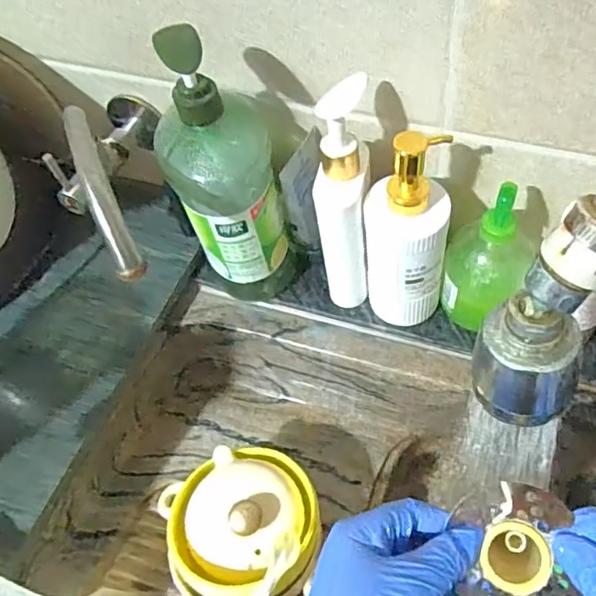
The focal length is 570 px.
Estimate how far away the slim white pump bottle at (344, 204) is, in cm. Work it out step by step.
Edge pixels: (344, 78), (338, 306)
Actual span: about 20.8 cm
Span in pixels = sqrt((344 - 338)^2 + (306 - 78)^2) = 228 px
Distance from the camera = focal length * actual span / span in pixels = 570 * 20.8 / 228 = 52.0 cm
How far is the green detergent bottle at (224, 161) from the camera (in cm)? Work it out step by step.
Edge pixels: (156, 31), (284, 288)
Actual span: about 25.8 cm
Span in pixels = sqrt((284 - 156)^2 + (288 - 31)^2) = 287 px
Distance from the camera = focal length * actual span / span in pixels = 570 * 25.8 / 287 = 51.2 cm
